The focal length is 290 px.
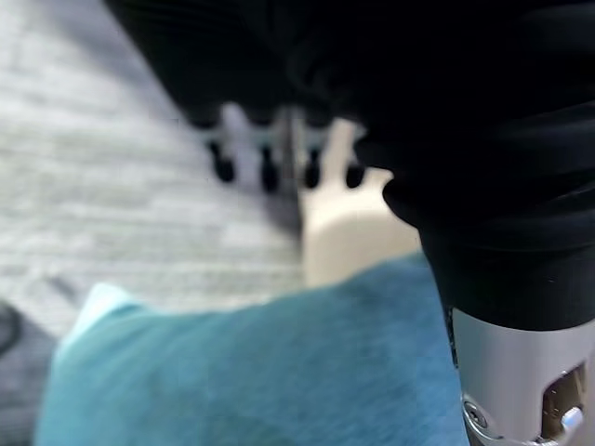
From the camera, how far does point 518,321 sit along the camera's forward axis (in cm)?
7.0

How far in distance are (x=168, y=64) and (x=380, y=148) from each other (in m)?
0.066

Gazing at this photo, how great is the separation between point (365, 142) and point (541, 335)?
0.063 metres

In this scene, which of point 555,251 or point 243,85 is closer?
point 555,251

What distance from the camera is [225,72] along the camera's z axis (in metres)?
0.088

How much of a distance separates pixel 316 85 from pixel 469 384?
97 millimetres

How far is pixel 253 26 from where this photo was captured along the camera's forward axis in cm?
6.7

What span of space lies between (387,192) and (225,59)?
0.195 ft

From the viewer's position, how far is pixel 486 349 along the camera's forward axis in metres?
0.079

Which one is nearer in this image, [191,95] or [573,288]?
[573,288]

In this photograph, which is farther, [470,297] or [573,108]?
[470,297]

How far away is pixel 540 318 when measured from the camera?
68 mm

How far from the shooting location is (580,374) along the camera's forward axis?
7.6 centimetres

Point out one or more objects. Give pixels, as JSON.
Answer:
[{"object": "blue cushion", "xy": [260, 372]}]

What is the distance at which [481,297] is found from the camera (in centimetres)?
7.2

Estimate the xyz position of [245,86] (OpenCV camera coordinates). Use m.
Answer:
(-0.019, -0.050, 0.096)

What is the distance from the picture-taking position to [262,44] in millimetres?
74

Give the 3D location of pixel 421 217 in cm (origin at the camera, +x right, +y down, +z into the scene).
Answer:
(2.8, -0.5, 6.8)
